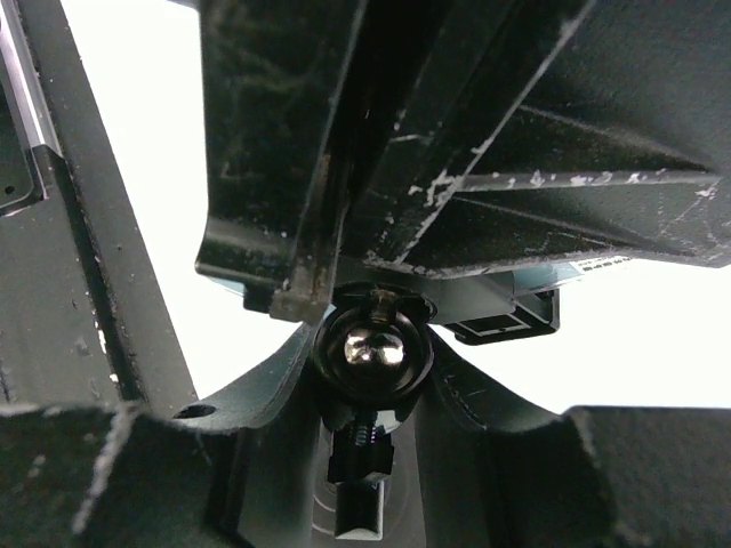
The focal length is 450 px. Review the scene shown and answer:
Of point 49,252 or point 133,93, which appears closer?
point 49,252

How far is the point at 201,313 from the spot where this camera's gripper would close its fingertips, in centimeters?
17.2

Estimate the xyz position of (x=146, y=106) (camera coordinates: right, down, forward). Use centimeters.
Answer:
(-16.3, -12.4, 32.2)

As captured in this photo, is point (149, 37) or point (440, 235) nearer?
point (440, 235)

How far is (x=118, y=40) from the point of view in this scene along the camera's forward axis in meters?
0.34

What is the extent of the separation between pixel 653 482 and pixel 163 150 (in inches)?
13.51

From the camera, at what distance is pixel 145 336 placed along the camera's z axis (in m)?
0.28

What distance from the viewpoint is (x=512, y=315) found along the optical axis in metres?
0.14

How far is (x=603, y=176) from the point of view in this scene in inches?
2.49

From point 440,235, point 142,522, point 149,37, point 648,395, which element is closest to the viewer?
point 142,522

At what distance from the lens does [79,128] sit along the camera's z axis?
320 mm

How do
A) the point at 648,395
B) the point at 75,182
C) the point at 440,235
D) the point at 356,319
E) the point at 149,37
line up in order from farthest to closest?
the point at 149,37
the point at 75,182
the point at 648,395
the point at 356,319
the point at 440,235

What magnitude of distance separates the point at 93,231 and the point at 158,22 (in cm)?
17.2

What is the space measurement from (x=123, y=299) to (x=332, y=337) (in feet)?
0.80

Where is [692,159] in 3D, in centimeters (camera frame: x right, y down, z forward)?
(5.1, -1.8, 6.9)

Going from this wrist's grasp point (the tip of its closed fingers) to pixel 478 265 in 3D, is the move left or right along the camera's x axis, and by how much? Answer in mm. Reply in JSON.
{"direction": "right", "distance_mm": 19}

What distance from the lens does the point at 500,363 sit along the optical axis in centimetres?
27.8

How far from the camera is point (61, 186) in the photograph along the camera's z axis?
301mm

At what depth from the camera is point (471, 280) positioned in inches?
4.76

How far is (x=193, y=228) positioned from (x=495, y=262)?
0.865ft

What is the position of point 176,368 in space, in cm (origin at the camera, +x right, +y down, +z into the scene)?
(-12.2, 5.7, 27.8)

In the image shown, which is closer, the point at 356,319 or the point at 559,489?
the point at 559,489

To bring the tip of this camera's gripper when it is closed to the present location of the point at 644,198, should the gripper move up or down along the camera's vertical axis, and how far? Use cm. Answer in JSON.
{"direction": "up", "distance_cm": 3.0}

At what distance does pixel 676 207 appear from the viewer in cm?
7.9

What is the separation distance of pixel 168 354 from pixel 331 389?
229 millimetres

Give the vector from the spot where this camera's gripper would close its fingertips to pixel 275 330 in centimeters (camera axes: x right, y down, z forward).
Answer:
(-5.9, 1.7, 13.3)

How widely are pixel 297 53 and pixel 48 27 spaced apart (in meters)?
0.43
